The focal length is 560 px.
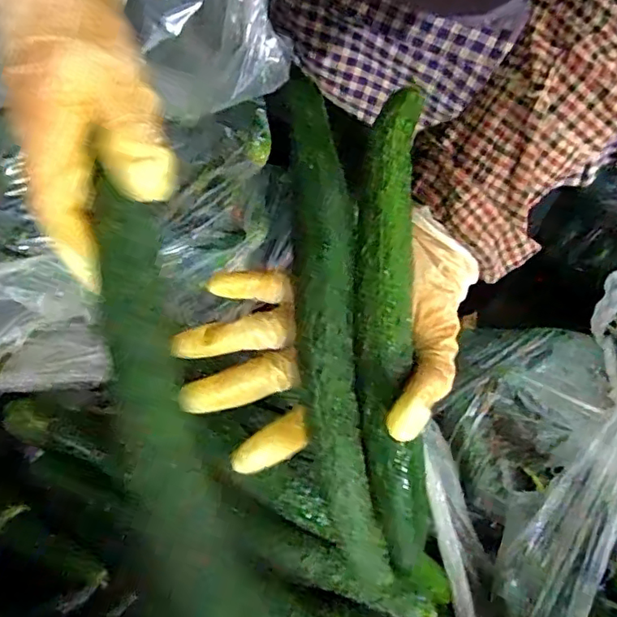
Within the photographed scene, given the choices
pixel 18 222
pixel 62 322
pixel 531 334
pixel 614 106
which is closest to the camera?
pixel 614 106

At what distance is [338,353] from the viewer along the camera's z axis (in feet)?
0.965

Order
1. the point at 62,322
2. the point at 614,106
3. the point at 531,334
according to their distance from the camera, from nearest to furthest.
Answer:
the point at 614,106 < the point at 62,322 < the point at 531,334

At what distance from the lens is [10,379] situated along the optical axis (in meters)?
0.477

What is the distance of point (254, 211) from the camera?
30.3cm

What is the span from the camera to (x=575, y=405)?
0.642 meters

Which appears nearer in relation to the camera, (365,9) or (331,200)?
(331,200)

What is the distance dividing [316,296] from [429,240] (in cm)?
7.7

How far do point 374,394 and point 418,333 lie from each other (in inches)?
1.61

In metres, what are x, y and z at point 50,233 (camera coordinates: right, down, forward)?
(-0.114, -0.033, 0.248)

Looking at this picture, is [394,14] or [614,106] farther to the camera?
[394,14]

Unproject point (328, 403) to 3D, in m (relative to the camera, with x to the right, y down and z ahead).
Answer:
(0.010, 0.050, 0.291)

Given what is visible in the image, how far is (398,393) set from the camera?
293mm

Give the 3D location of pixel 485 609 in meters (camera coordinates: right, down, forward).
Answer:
(0.156, 0.265, 0.493)

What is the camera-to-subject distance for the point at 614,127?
0.286 metres

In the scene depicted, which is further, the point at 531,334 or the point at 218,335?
the point at 531,334

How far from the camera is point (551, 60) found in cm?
28.4

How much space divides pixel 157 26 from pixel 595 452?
0.526 meters

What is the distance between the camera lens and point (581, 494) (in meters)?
0.517

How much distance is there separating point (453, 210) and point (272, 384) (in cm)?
13.8

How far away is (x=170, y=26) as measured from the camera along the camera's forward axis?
0.310 meters

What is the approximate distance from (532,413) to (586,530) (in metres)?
0.151

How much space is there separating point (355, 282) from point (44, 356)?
1.030 feet
